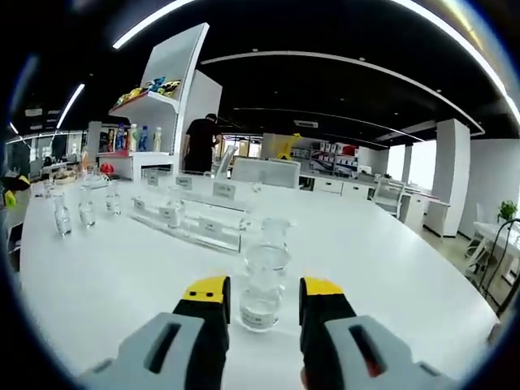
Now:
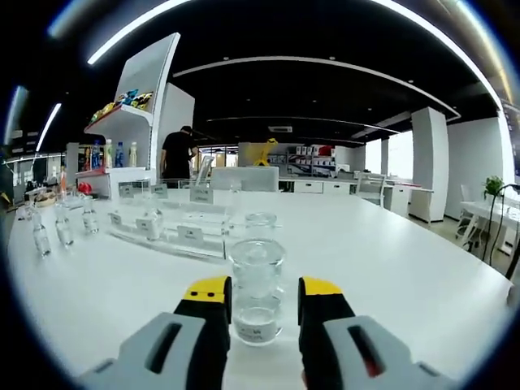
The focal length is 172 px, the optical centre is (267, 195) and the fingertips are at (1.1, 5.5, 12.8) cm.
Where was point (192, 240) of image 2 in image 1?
[212, 232]
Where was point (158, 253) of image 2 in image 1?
[177, 241]
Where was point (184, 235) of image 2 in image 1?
[204, 226]
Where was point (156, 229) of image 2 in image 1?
[178, 218]
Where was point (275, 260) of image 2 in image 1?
[281, 265]
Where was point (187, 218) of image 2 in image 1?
[207, 208]
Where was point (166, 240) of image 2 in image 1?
[186, 228]
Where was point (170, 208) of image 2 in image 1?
[192, 199]
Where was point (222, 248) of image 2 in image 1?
[238, 241]
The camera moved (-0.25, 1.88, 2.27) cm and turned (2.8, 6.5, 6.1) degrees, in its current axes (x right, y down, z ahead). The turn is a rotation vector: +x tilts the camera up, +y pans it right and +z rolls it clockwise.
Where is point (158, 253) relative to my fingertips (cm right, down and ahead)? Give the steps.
Match in image 1: (177, 241)
Lens distortion: too large to triangulate
Depth: about 24.8 cm
Right of the camera: about -19.4 cm
Down from the camera: about 10.4 cm
From the fingertips = (right, down, depth) - fingertips = (-19.4, 10.4, 24.8) - (1.1, 5.5, 12.8) = (-20.5, 4.9, 12.0) cm
If I closed now, would that point be between the fingertips? no
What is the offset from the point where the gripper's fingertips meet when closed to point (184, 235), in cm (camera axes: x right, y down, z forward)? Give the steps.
Match in image 1: (204, 226)
Lens distortion: too large to triangulate
Depth: about 26.3 cm
Right of the camera: about -14.1 cm
Down from the camera: about 6.8 cm
From the fingertips = (right, down, depth) - fingertips = (-14.1, 6.8, 26.3) - (1.1, 5.5, 12.8) = (-15.2, 1.3, 13.5) cm
If I closed now, would that point be between the fingertips? no
